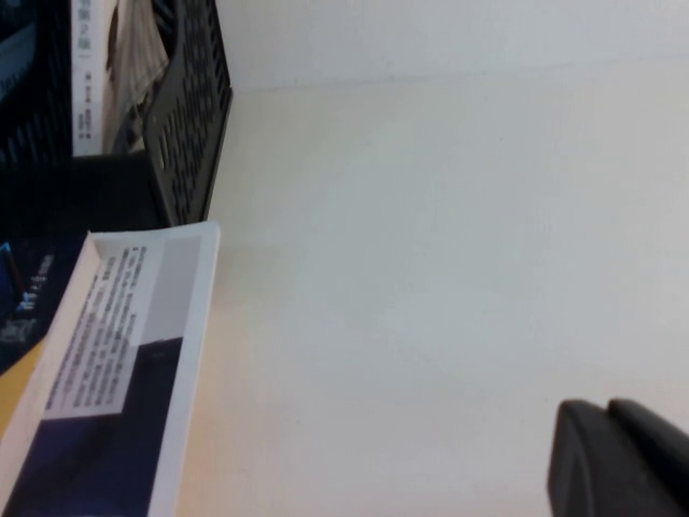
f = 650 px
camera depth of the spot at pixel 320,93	56 cm
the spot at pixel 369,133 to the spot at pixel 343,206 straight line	10 cm
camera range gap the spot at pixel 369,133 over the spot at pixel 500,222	10 cm
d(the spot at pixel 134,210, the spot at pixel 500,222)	22 cm
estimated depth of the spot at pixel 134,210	34 cm
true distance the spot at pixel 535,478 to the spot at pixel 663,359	10 cm
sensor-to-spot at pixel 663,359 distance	32 cm
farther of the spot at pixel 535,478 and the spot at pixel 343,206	the spot at pixel 343,206
